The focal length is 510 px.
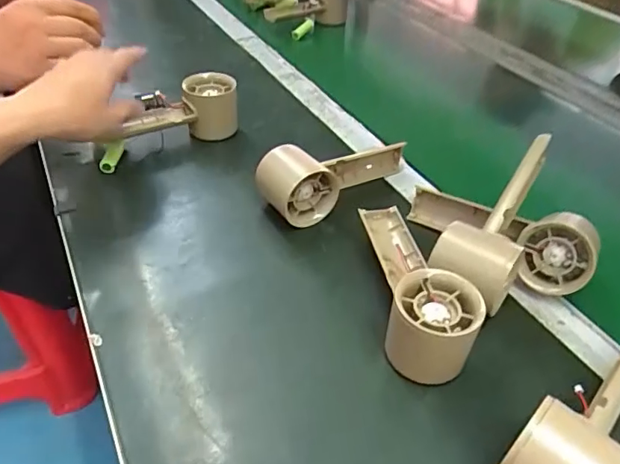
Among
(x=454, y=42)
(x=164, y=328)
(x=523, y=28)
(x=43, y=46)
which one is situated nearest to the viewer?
(x=164, y=328)

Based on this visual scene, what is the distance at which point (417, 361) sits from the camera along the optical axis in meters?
0.330

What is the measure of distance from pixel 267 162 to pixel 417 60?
0.857 m

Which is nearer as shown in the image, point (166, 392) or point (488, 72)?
point (166, 392)

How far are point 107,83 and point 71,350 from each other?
760mm

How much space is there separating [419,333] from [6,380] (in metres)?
1.015

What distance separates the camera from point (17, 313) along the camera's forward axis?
39.07 inches

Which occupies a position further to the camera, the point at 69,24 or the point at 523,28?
the point at 523,28

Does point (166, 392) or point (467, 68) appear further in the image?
point (467, 68)

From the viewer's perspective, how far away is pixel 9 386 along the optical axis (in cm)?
103.7

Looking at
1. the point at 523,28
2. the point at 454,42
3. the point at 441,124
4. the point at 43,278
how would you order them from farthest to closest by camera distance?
the point at 523,28, the point at 441,124, the point at 454,42, the point at 43,278

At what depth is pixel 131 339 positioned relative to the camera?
1.177 ft

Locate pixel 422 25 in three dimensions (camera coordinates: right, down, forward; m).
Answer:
(0.243, -0.446, 1.106)

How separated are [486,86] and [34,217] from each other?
1018 millimetres

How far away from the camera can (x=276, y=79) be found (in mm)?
702

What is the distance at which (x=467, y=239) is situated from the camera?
14.98 inches

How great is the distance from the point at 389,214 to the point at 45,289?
0.624 metres

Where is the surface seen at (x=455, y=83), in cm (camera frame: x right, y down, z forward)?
(35.2, -35.9, 124.0)

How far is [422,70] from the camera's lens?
1.216 metres

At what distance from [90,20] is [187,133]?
15.7cm

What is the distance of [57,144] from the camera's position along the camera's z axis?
0.519m

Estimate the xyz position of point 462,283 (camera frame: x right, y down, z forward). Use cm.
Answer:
(10.1, 3.4, 34.1)

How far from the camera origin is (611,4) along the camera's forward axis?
47.28 inches
